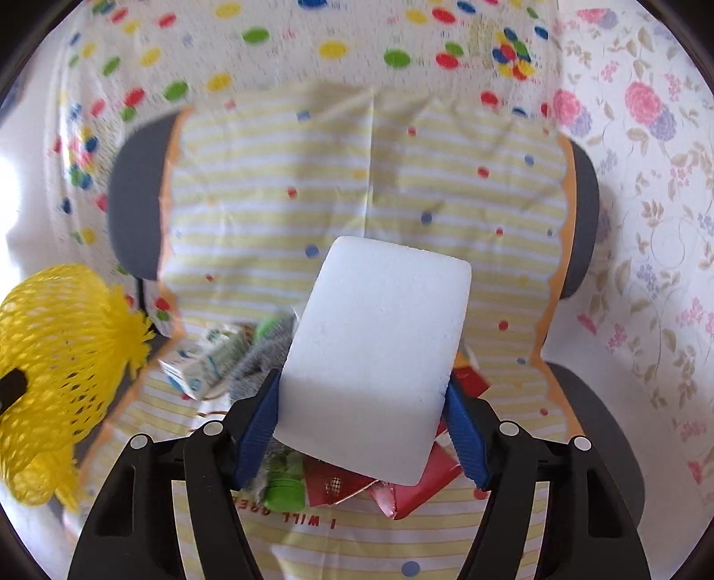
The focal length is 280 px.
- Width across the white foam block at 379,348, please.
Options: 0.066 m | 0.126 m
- 0.066 m
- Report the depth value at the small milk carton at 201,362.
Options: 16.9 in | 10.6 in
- 10.6 in
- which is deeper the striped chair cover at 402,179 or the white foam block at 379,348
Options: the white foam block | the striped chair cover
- the striped chair cover
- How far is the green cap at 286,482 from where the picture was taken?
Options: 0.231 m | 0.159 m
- 0.159 m
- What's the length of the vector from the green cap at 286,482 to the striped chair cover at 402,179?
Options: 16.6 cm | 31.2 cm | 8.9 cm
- 31.2 cm
